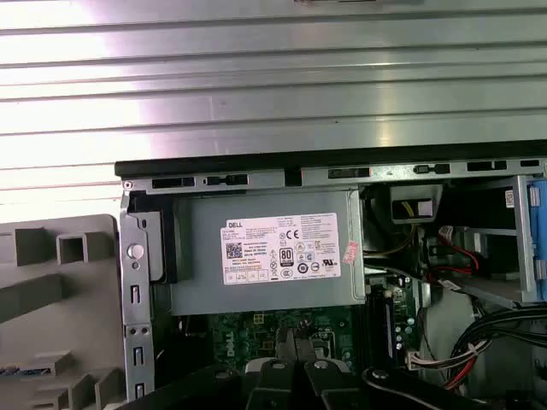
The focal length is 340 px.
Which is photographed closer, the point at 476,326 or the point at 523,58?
the point at 476,326

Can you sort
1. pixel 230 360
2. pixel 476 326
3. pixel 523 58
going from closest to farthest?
pixel 476 326 < pixel 230 360 < pixel 523 58

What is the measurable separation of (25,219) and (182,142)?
19.7cm

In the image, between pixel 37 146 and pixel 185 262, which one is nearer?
pixel 185 262

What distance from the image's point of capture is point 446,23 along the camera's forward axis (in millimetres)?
391

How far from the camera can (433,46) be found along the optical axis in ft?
1.283

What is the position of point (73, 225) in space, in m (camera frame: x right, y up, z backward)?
(-0.220, -0.018, -0.371)

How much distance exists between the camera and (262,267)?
0.224 meters

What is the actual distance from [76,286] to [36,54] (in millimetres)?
268

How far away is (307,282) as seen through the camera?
8.83 inches

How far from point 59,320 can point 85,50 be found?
30.4 cm

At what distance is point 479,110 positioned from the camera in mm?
391

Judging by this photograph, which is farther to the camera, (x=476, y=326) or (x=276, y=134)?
(x=276, y=134)

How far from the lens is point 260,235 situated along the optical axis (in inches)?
8.82

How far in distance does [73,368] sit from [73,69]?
13.15 inches

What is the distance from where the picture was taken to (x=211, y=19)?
1.265ft

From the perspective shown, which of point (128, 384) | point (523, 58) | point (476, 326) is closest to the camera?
point (128, 384)

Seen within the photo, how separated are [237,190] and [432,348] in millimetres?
306

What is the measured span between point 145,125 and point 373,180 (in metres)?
0.276

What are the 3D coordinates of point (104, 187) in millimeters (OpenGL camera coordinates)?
(-188, 25, -378)

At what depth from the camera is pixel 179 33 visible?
0.385 m

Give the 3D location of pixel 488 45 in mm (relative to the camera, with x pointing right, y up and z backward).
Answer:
(253, 192, -391)

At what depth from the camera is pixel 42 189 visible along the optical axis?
14.85 inches
